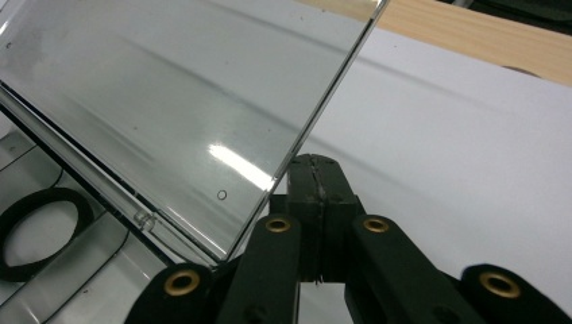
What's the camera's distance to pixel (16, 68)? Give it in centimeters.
~21.6 centimeters
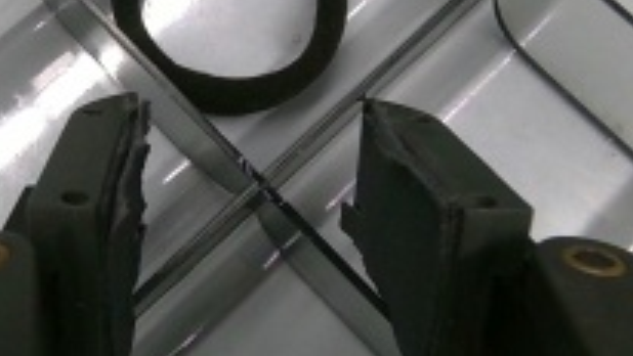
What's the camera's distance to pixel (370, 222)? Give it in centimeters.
~8.3 centimeters
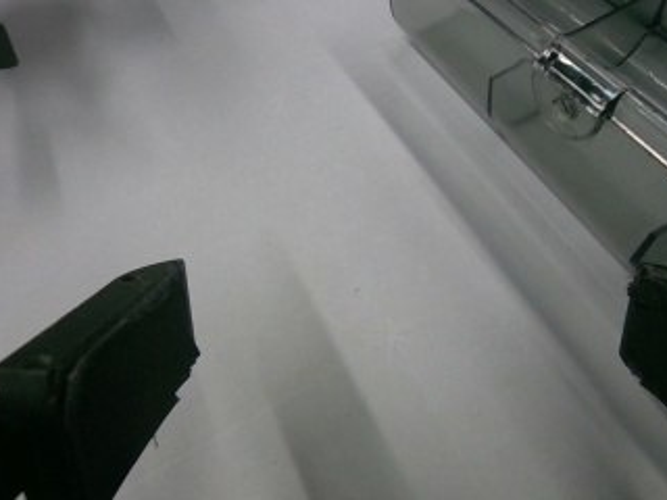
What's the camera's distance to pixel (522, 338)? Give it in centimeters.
~11.2 centimeters
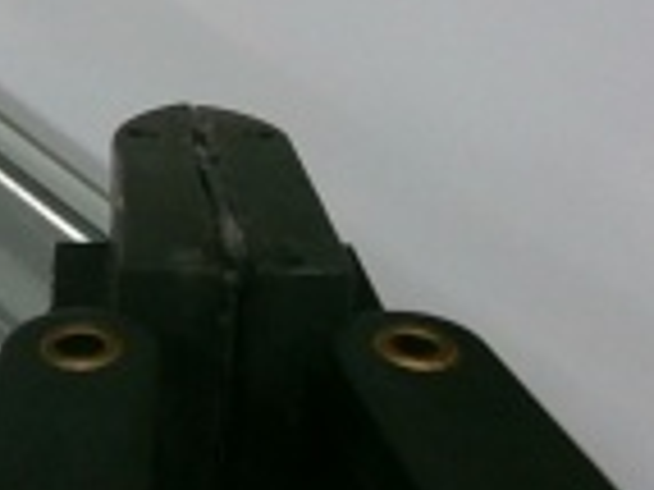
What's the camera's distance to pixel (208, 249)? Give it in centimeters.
~8.1 centimeters
